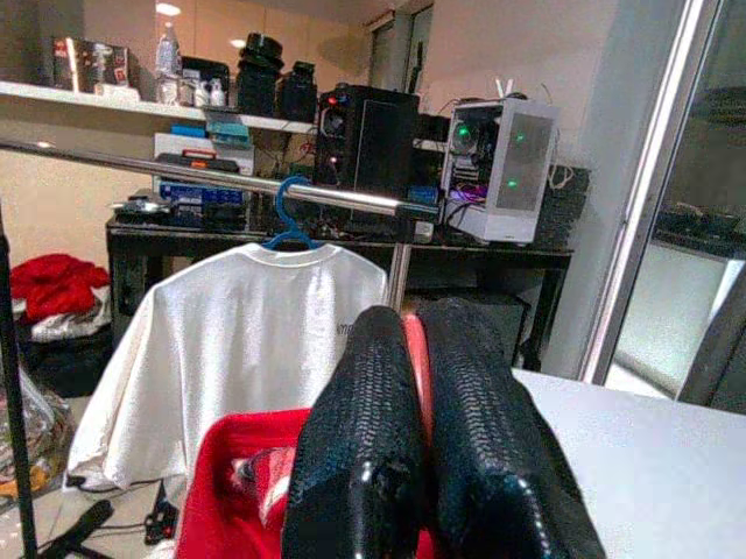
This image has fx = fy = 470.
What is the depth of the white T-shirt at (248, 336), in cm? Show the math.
Actual size ~ 44.0 cm
Endpoints: (75, 434), (375, 265)
Size in the image = sqrt((375 - 75)**2 + (434 - 265)**2) = 344 px
Distance = focal length * actual size / size in the image = 470 * 44.0 / 344 = 60.1 cm
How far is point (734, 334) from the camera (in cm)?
121.8
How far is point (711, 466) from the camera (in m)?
0.455
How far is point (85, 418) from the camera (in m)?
0.555
